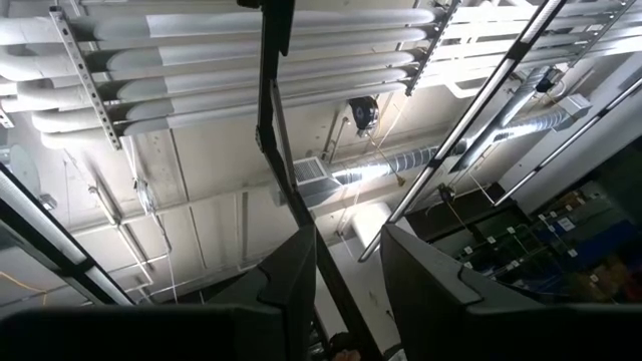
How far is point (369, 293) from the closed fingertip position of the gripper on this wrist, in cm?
541.7

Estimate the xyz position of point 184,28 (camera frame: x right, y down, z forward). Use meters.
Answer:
(-0.653, -0.730, 1.512)

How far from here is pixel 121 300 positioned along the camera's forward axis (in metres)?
2.634

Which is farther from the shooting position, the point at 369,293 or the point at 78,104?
the point at 369,293

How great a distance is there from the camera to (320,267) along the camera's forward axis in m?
0.804

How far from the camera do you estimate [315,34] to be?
192.8cm

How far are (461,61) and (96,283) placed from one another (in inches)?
129.44

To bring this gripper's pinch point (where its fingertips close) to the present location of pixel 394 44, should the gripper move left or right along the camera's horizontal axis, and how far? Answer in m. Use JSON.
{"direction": "right", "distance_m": 0.509}

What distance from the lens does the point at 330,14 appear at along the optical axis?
1.865 meters

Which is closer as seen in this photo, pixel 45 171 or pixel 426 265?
pixel 426 265

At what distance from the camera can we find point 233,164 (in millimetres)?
3127

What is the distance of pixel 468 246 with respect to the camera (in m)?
5.937

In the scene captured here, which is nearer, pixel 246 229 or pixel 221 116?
pixel 221 116

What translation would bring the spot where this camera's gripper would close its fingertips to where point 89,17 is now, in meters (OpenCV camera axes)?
(-0.982, -0.713, 1.228)

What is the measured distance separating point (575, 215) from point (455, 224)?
2207mm

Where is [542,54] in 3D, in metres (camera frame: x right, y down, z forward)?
(2.001, -1.182, 2.933)

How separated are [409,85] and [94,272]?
2689 millimetres

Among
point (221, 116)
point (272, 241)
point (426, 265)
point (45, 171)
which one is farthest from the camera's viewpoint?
point (272, 241)

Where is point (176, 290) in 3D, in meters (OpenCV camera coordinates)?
(-2.162, 1.563, 4.743)

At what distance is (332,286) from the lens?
78.0 cm

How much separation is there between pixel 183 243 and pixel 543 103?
5.022m

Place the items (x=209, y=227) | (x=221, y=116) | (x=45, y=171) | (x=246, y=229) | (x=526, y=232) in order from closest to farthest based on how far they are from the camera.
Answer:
(x=221, y=116), (x=45, y=171), (x=209, y=227), (x=246, y=229), (x=526, y=232)

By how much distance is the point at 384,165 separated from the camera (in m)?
3.645

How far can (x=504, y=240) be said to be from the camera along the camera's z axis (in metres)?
6.051

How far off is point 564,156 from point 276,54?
620.5 centimetres

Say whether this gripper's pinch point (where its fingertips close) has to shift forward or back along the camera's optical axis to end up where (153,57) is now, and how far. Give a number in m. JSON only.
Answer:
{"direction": "forward", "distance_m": 1.462}

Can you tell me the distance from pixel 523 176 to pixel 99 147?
21.290 ft
